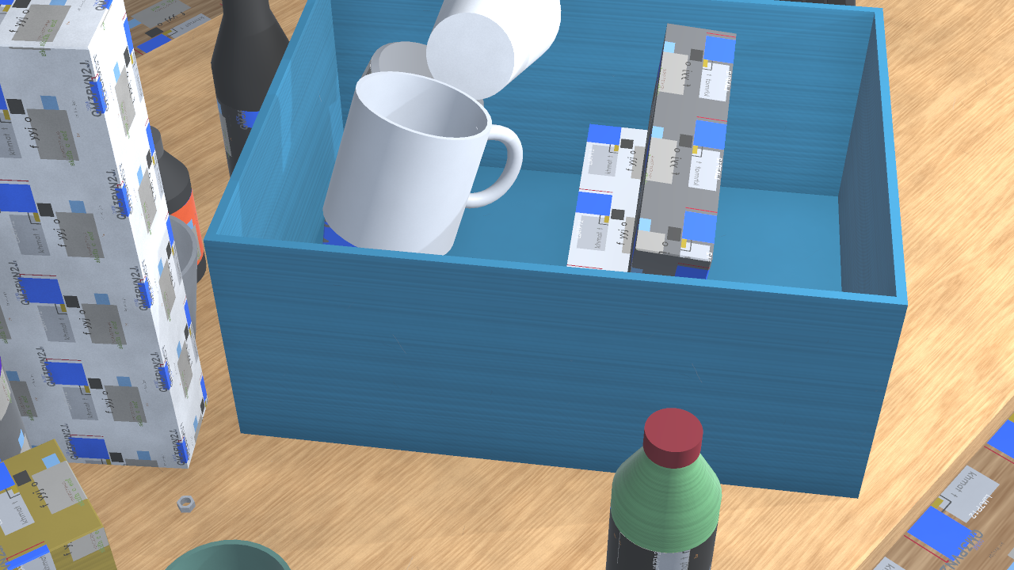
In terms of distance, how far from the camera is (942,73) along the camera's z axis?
1259 mm

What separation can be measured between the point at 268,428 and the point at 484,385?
0.157 metres

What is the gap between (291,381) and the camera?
0.923 metres

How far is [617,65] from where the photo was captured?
1081mm

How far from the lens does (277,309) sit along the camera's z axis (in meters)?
0.880

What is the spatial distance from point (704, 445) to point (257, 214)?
1.041ft

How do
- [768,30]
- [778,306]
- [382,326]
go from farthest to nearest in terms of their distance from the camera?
[768,30] > [382,326] > [778,306]

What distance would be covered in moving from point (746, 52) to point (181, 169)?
16.12 inches

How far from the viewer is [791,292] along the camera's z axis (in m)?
0.816

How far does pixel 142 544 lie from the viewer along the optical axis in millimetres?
901

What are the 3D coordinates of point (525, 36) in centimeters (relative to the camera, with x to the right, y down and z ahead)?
(1.2, -16.4, 96.9)

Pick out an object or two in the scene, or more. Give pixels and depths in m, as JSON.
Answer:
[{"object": "nut", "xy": [184, 500], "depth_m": 0.923}, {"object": "mug", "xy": [410, 168], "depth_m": 0.875}]

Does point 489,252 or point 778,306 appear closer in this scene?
point 778,306

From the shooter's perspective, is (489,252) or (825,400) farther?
(489,252)

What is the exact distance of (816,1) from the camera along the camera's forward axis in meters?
1.311

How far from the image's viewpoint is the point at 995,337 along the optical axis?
1.028m

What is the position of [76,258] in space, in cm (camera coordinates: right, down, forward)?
(-24.1, -1.5, 82.1)

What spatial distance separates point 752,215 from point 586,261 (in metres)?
0.206
